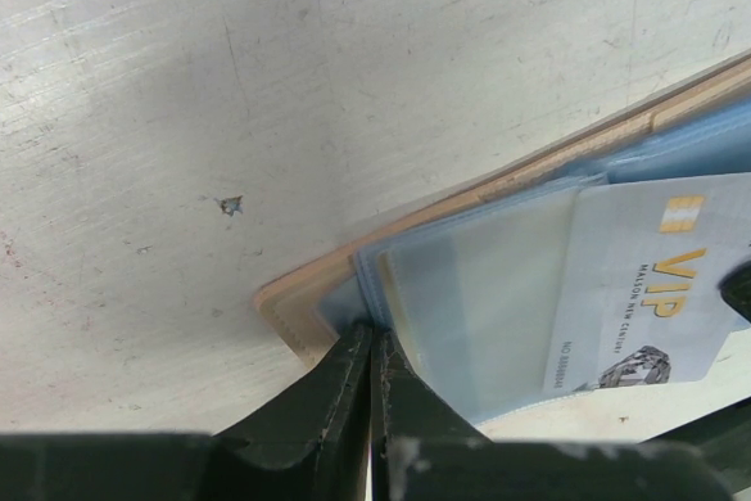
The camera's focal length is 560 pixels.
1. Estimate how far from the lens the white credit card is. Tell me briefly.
The depth of the white credit card is 139mm.
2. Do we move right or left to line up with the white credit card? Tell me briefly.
To line up with the white credit card, the gripper must shift right.
